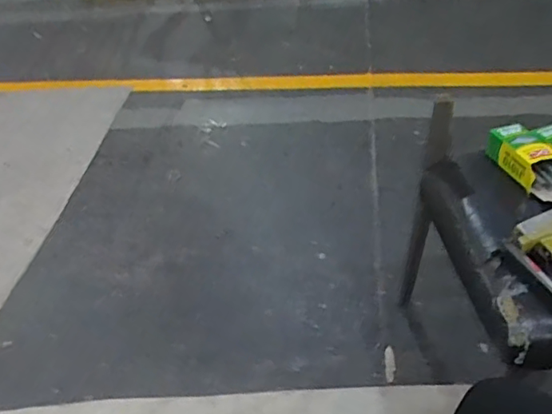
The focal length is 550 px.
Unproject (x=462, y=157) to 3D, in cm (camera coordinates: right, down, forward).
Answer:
(35.2, -9.4, 102.0)

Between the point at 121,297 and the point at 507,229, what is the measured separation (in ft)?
3.35

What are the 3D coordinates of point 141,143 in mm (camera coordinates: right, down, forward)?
(-489, -232, 2011)

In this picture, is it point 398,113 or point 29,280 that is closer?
point 29,280

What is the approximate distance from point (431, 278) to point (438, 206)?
0.44 meters

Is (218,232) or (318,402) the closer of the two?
(318,402)

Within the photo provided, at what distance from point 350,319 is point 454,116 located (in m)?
1.01

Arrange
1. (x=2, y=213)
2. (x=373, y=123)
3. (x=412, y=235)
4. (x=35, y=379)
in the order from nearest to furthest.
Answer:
(x=35, y=379), (x=412, y=235), (x=2, y=213), (x=373, y=123)

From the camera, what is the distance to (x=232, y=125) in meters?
2.13

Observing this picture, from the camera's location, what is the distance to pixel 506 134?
0.94m

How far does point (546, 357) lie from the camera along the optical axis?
2.416ft

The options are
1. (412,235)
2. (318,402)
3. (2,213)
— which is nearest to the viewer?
(318,402)

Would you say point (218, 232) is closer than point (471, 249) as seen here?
No

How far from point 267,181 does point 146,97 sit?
0.84 metres

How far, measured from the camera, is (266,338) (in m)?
1.28

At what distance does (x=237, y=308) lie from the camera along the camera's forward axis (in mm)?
1357

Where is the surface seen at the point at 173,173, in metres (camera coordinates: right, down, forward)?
(-0.351, -0.117, 1.890)

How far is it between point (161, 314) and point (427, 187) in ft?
2.62

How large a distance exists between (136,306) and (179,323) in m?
0.16

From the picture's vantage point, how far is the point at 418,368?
1.19 meters

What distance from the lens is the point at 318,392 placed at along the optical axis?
3.822 ft

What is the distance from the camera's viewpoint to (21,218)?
174.1 cm

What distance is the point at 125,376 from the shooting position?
1.30 metres
